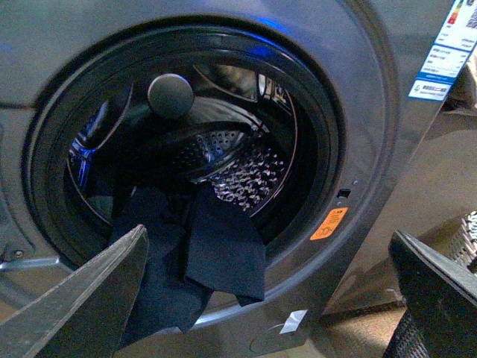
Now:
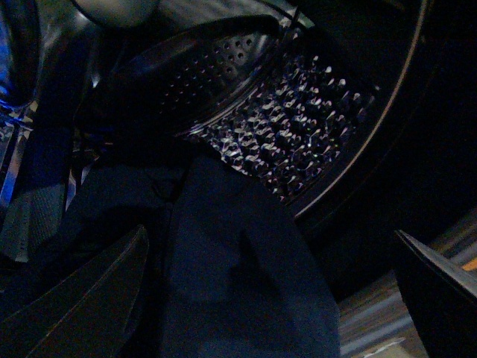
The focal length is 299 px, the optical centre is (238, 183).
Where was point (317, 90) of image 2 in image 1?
[268, 166]
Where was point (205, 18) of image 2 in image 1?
[208, 119]
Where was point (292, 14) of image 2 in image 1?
[259, 124]
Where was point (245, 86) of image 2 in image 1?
[227, 159]
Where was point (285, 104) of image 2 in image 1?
[250, 172]
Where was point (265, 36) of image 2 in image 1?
[242, 133]
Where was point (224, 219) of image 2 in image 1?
[217, 211]
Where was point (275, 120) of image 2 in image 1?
[243, 181]
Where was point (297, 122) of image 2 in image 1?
[256, 182]
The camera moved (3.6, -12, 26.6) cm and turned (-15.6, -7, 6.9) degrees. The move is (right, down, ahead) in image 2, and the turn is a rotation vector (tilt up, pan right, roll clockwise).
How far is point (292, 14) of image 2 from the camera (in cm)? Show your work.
In image 1: (259, 124)
Lens distortion: small
With the camera's turn undone = (259, 124) rotated by (15.6, 7, -6.9) degrees = (287, 26)
Parallax in y = 26 - 14 = 12 px
Pixels from centre = 26 - 183 = -157 px
Depth = (focal length · move down - pixels from centre · move ahead) / parallax = (299 · (-12) - (-157) · 26.6) / 12 = (-3588 - (-4176.2)) / 12 = 588.2 / 12 = 49.0 cm
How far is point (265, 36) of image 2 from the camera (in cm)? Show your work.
In image 1: (242, 133)
Lens distortion: small
With the camera's turn undone = (242, 133) rotated by (15.6, 7, -6.9) degrees = (269, 40)
Parallax in x = 269 - 265 = 4 px, too small to triangulate
Depth ≈ 51.3 cm
